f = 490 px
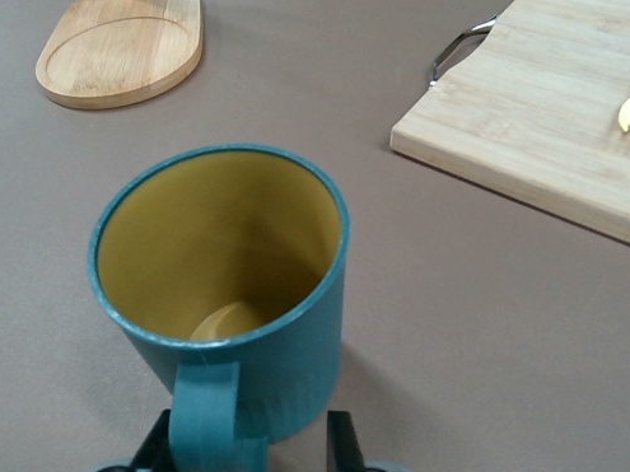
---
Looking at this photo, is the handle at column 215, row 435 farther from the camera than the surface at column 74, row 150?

No.

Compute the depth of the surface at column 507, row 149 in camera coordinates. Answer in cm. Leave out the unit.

29.8

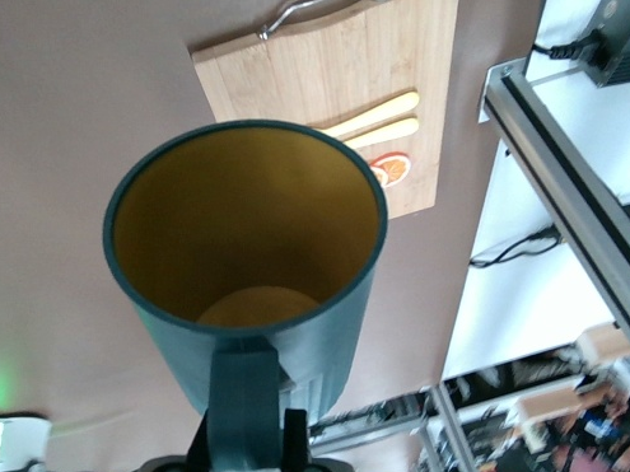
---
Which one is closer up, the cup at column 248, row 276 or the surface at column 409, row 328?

cup at column 248, row 276

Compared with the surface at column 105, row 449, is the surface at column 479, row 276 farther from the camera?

No.

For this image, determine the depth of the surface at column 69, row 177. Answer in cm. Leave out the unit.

51.0

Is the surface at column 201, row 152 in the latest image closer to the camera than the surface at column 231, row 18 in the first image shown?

Yes.

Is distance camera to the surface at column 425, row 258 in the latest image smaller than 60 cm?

No.

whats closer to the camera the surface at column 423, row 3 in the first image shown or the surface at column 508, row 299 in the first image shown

surface at column 508, row 299 in the first image shown

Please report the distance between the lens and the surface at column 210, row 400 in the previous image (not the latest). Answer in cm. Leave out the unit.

12.7

